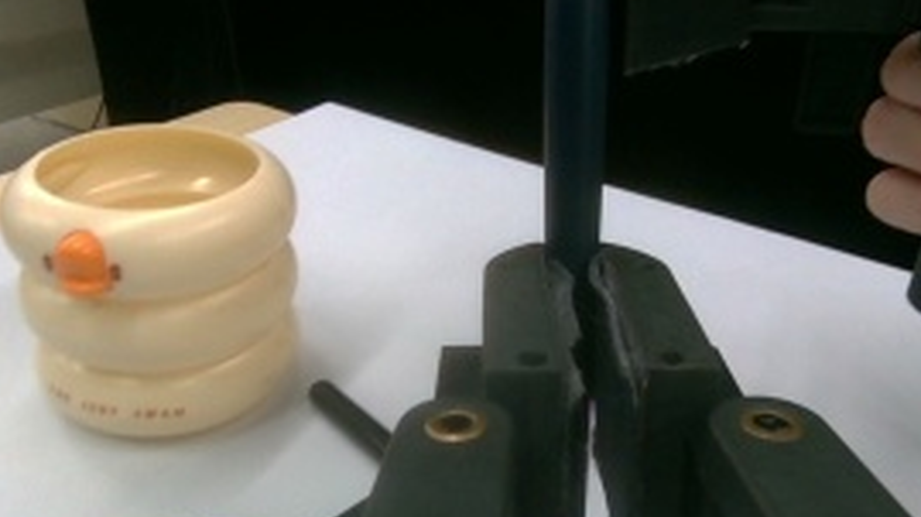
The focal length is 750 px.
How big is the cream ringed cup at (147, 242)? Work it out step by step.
Real size ≈ 12.7 cm
Edges: (147, 124), (147, 436)
Size in the image = 436 − 124 = 312 px
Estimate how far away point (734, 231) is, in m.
0.511
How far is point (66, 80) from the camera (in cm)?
160.2
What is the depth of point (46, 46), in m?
1.539
